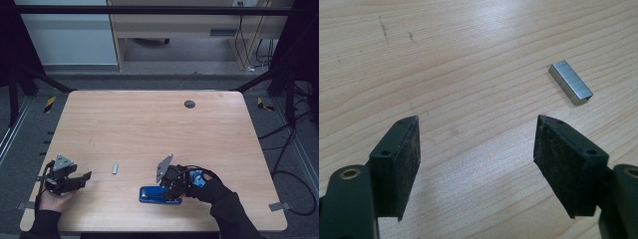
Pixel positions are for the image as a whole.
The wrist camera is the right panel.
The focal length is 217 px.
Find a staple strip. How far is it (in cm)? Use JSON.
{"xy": [571, 83], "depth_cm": 15.9}
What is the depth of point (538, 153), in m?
0.098
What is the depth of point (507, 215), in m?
0.121
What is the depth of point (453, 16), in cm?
20.5
